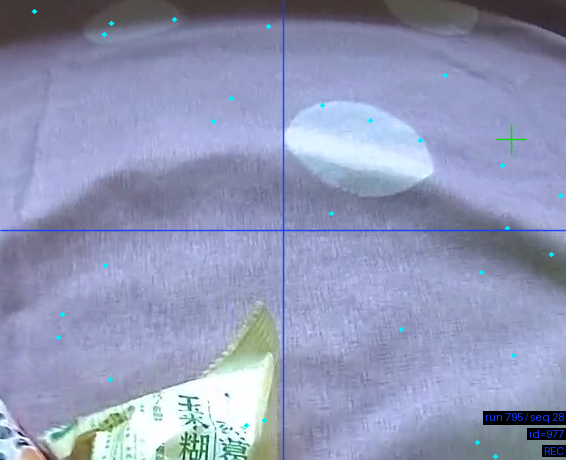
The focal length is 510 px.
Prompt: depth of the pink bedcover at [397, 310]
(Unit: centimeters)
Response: 18.0 cm from the camera.

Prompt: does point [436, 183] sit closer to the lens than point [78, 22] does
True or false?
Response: True

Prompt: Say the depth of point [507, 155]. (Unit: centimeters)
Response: Point [507, 155] sits about 24.4 cm away.

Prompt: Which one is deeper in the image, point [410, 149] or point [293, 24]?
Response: It would be point [293, 24].

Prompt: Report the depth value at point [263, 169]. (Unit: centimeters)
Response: Maybe 21.7 cm.

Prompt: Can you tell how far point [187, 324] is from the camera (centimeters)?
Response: Roughly 17.0 cm.

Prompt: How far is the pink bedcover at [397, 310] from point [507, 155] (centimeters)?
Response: Somewhere around 12.0 cm.

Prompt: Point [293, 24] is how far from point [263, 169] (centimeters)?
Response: The distance is about 15.1 cm.

